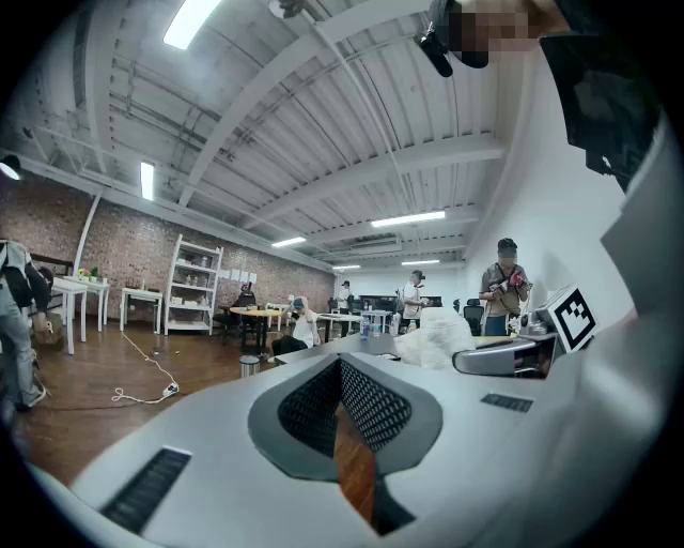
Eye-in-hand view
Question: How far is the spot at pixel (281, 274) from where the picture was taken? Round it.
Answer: Around 209 in

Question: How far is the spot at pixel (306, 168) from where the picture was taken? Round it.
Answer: Around 87 in

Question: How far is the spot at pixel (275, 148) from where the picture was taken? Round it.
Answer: Around 71 in

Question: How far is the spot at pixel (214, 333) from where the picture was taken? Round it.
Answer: Around 120 in

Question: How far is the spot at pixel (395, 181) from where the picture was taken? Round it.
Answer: Around 93 in

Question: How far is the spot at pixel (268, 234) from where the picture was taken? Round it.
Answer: Around 184 in

